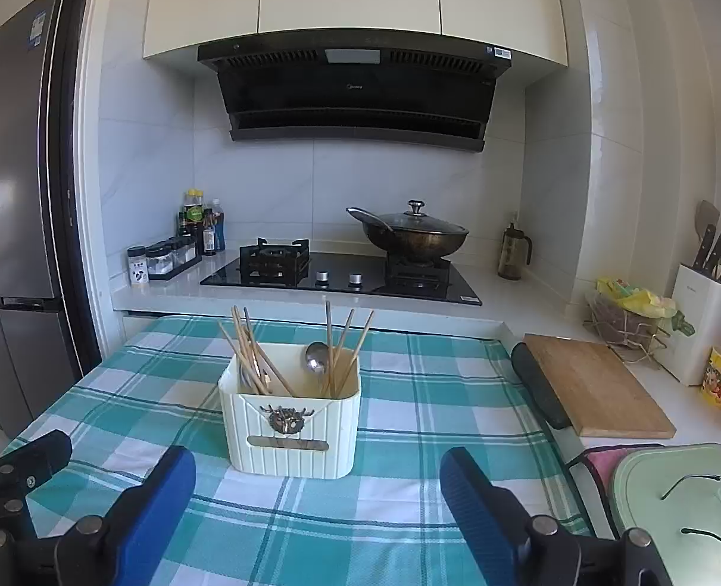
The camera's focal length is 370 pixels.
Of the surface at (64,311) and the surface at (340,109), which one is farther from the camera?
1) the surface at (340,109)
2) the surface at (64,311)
1
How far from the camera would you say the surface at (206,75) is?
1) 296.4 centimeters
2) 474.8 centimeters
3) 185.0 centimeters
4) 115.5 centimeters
4
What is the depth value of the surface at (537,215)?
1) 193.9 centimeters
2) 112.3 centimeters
2
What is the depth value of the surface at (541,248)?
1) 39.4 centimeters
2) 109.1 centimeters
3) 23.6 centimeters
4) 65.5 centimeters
2
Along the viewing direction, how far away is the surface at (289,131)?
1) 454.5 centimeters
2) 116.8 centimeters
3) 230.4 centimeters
2
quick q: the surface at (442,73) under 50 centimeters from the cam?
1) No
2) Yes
1
